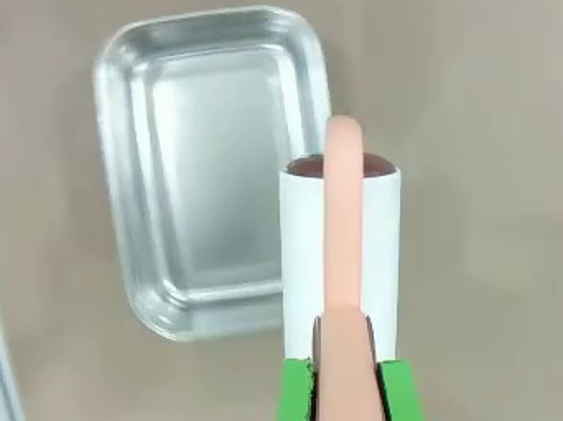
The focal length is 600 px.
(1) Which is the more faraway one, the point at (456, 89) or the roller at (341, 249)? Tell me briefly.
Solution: Farther: the point at (456, 89)
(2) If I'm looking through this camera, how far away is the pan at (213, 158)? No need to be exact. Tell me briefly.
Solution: Around 39cm.
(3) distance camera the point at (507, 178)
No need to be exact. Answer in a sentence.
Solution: I'd say 40cm.
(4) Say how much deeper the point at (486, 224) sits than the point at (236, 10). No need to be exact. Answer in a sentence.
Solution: It's 7cm farther away.
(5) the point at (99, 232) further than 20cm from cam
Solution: yes
